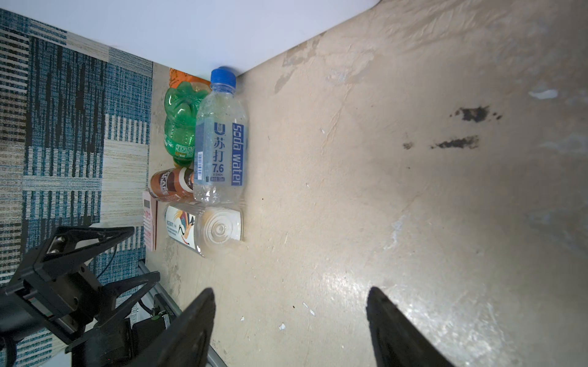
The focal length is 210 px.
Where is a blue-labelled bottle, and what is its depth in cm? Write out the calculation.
Pixel: (221, 119)
Edge pixels: (218, 204), (224, 69)
Span in the image = √((224 − 218)² + (204 − 69)²) = 135 px
Actual span ≈ 16.2 cm
Distance = focal length × actual span ÷ span in the image = 210 × 16.2 ÷ 135 = 25.2 cm
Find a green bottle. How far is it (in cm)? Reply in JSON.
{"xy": [182, 101], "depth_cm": 27.9}
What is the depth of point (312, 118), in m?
0.21
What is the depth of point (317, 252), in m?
0.20
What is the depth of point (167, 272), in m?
0.50
